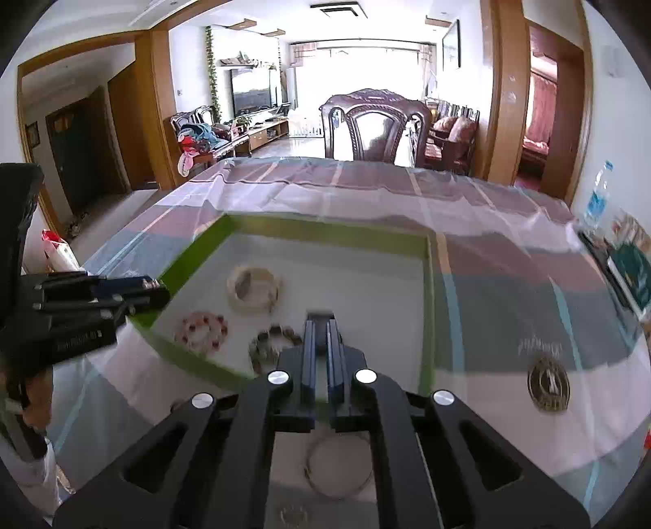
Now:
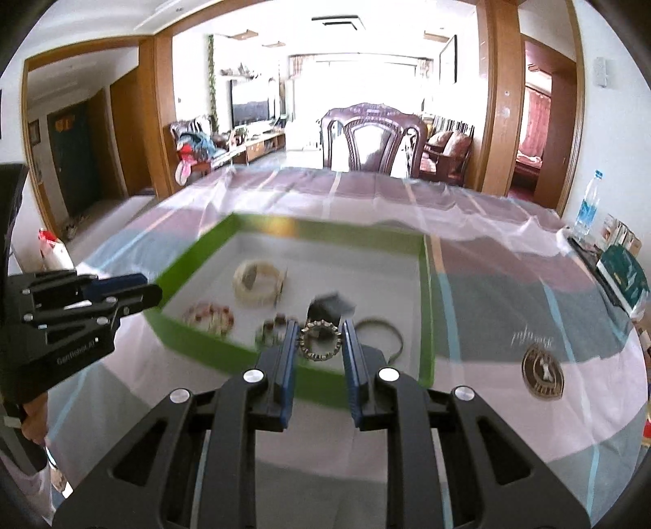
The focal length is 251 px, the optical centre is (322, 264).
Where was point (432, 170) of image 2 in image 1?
[438, 156]
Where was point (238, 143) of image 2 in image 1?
[240, 133]
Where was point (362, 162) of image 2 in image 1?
[365, 149]
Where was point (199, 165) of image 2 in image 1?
[201, 156]
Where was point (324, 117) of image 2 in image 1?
[325, 104]
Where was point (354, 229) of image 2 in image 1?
[353, 230]
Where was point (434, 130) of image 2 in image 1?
[439, 115]
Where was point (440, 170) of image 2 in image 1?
[446, 156]
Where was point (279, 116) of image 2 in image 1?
[281, 104]
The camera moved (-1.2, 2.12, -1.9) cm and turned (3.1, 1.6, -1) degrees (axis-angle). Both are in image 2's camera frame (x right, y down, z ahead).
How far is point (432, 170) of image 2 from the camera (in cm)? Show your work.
Match in image 1: (438, 156)
Lens distortion: too large to triangulate
Depth ≈ 230.1 cm
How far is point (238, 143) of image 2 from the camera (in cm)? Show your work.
Match in image 1: (240, 133)
Lens distortion: too large to triangulate
Depth ≈ 337.7 cm
